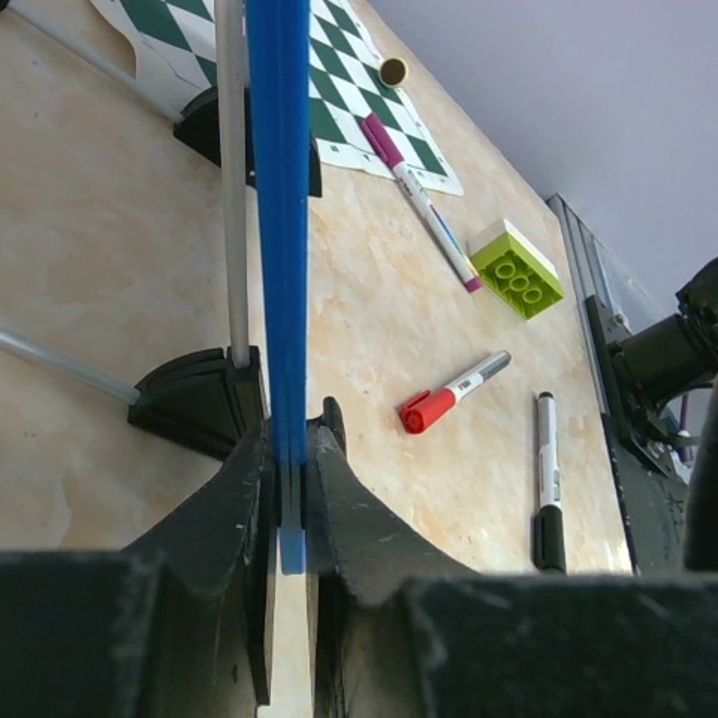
(1) Planning a pinch grasp on the green brick: how wide is it? Write 'NOT_FOUND' for anything that's not in the picture.
Solution: Approximately 4.1 centimeters.
(2) Find a red-capped marker and give the pixel. Write 'NOT_FOUND' for anything that's not in the picture.
Solution: (455,392)
(3) Give the pixel coordinates of a chess mat. Write 'NOT_FOUND' for anything that's not in the picture.
Solution: (346,90)
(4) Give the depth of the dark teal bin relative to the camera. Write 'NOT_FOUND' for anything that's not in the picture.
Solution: NOT_FOUND
(5) What's the depth of the black marker in this frame? Write 'NOT_FOUND' for anything that's not in the picture.
Solution: That's 35.1 centimeters.
